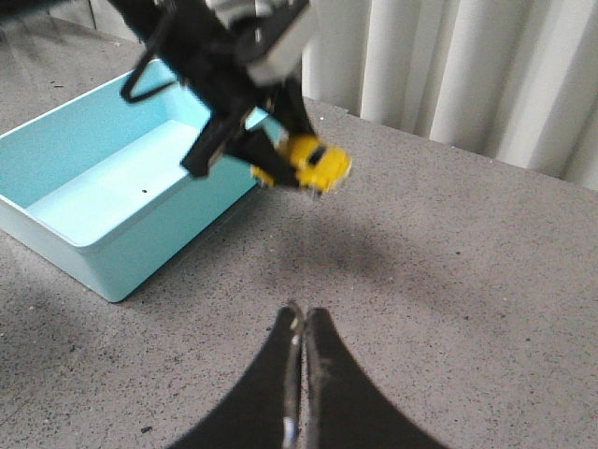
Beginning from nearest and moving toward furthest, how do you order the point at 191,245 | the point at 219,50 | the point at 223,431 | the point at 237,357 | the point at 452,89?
the point at 223,431, the point at 219,50, the point at 237,357, the point at 191,245, the point at 452,89

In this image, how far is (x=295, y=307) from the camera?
480 mm

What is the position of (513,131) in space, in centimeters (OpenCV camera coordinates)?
(29.9, -11.8, 65.5)

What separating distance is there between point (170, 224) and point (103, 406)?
18.6 cm

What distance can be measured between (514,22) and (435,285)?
348 millimetres

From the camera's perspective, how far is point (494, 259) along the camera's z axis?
52.9cm

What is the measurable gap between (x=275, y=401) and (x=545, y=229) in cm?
57.5

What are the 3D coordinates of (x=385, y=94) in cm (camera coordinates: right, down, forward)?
(12.9, -18.7, 71.7)

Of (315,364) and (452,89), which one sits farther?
(452,89)

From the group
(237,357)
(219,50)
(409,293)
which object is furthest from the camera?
(409,293)

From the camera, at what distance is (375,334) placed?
0.458 m

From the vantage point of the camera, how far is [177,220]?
509mm

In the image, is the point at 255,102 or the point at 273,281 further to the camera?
the point at 273,281

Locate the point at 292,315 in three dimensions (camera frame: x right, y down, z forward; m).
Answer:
(-0.002, 0.024, 0.110)

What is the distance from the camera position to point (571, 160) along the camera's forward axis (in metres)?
0.650

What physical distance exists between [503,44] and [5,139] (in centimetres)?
63.0

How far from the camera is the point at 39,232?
0.463 metres

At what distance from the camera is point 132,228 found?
0.451 meters

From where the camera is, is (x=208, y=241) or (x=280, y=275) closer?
(x=280, y=275)

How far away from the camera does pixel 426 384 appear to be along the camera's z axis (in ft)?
1.375

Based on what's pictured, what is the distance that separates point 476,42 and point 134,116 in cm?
49.4

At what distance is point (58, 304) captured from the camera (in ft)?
1.602

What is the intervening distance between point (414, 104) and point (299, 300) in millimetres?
397
